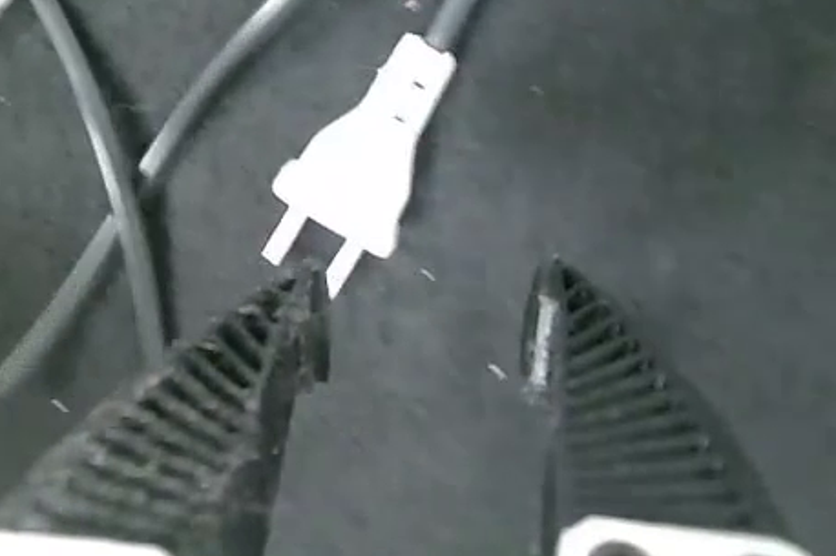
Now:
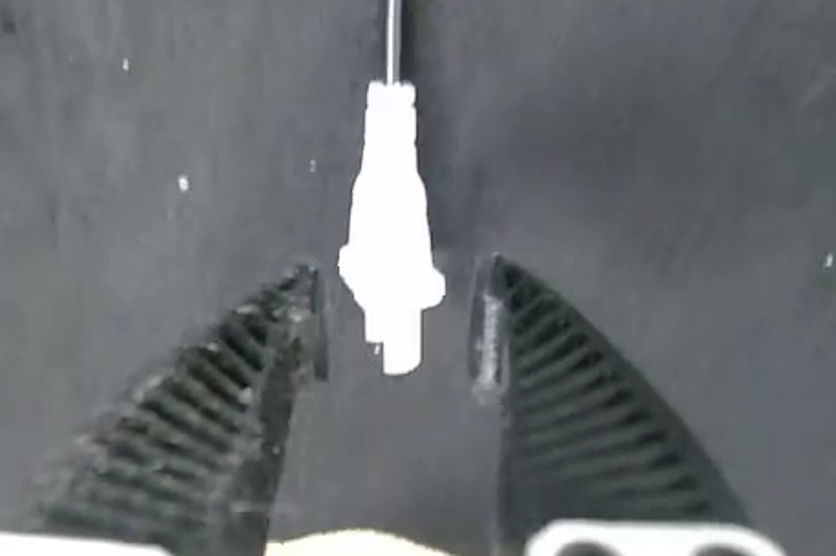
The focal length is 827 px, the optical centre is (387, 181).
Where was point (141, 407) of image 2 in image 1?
on the gripper
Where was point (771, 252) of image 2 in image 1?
out of view
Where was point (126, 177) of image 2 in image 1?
[441, 366]
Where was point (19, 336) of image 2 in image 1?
[369, 526]
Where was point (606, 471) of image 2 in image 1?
on the gripper
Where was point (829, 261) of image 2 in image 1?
out of view
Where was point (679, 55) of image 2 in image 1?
out of view
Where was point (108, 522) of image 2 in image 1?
on the gripper
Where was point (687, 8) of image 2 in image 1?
out of view
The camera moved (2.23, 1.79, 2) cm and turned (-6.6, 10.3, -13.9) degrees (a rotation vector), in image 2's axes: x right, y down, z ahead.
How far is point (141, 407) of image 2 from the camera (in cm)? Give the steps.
In image 1: it moves with the camera, so can't triangulate
Depth ≈ 9.8 cm
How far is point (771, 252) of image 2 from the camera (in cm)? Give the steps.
In image 1: out of view, so can't triangulate
Depth ≈ 16.2 cm
